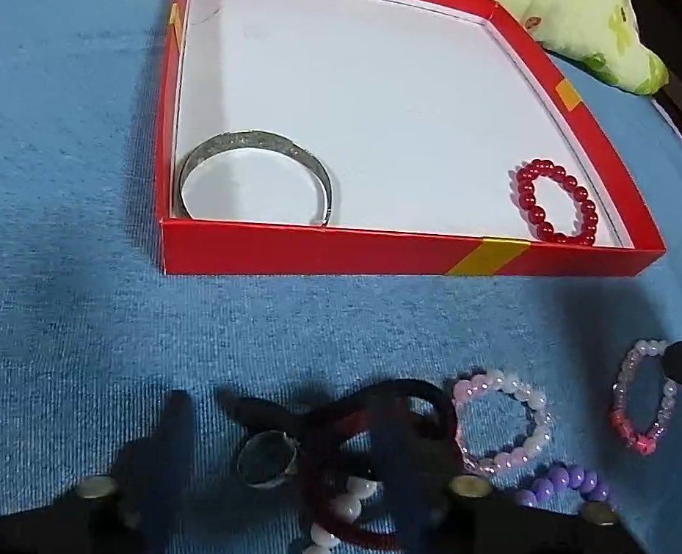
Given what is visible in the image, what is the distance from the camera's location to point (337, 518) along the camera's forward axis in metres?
0.12

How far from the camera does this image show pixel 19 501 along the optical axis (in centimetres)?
9.5

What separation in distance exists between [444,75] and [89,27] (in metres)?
0.23

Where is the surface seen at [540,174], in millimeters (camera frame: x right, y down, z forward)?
(118, -59, 242)

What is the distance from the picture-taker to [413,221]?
195 millimetres

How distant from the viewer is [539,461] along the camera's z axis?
0.509 feet

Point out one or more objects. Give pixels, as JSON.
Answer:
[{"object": "black hair tie", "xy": [440, 404]}, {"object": "small silver ring", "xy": [267, 461]}, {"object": "red bead bracelet", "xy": [556, 200]}, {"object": "pale pink bracelet", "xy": [501, 422]}, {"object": "purple bracelet", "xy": [564, 483]}, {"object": "dark red hair band", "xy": [328, 488]}]

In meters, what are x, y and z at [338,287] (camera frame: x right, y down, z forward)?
(-0.001, 0.004, 0.168)

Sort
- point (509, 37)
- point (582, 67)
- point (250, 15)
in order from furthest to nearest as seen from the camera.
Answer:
point (582, 67)
point (509, 37)
point (250, 15)

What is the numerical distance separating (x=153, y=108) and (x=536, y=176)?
20.8cm

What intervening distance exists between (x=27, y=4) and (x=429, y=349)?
34.6cm

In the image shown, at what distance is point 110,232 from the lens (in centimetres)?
15.1

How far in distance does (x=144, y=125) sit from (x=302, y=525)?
0.18m

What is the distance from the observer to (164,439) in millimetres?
94

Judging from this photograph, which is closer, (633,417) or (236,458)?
(236,458)

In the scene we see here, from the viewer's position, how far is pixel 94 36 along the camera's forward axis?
21.5 cm

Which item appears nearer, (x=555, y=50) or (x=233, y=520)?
(x=233, y=520)

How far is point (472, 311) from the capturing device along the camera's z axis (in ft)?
0.59
